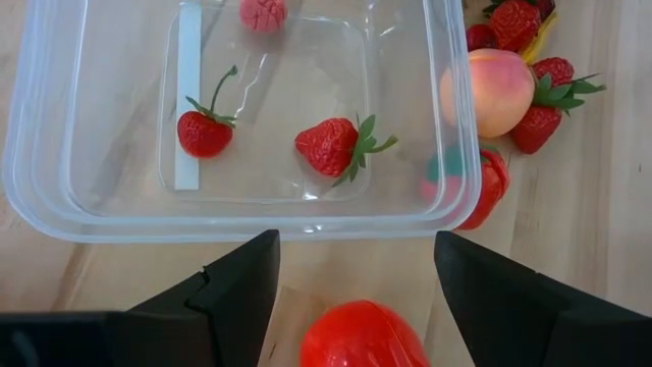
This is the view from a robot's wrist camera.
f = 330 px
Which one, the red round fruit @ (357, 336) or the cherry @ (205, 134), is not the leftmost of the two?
The red round fruit.
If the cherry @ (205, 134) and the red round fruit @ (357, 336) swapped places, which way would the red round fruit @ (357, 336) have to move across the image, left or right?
Left.
